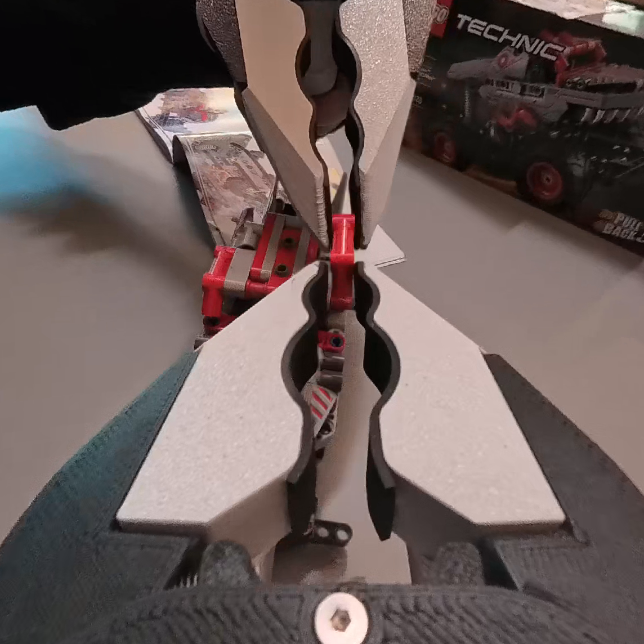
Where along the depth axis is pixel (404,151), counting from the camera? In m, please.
0.443
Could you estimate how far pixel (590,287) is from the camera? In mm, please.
328
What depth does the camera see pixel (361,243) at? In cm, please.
16.0
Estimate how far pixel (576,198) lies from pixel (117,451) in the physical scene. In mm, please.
405
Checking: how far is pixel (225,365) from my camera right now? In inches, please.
3.6
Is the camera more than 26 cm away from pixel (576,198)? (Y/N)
Y
